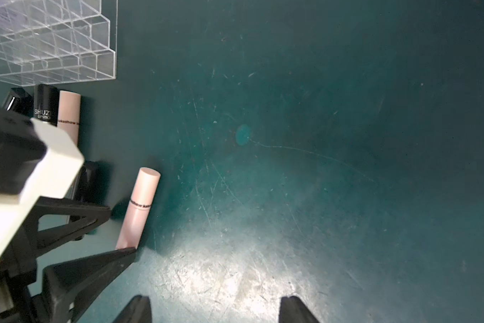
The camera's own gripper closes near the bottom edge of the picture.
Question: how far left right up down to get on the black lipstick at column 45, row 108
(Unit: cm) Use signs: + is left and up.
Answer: +17, +3

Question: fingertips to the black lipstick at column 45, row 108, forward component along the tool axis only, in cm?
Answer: 19

